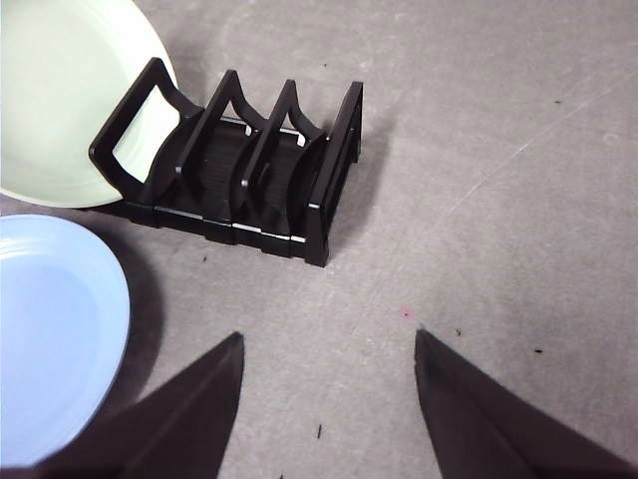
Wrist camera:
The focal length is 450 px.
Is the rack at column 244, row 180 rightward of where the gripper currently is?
no

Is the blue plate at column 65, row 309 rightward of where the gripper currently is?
no

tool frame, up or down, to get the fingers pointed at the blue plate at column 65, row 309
The gripper should go down.

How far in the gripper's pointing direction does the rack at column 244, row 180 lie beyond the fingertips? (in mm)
180 mm from the fingertips.

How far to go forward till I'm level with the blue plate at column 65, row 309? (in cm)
About 17.6 cm along the axis.

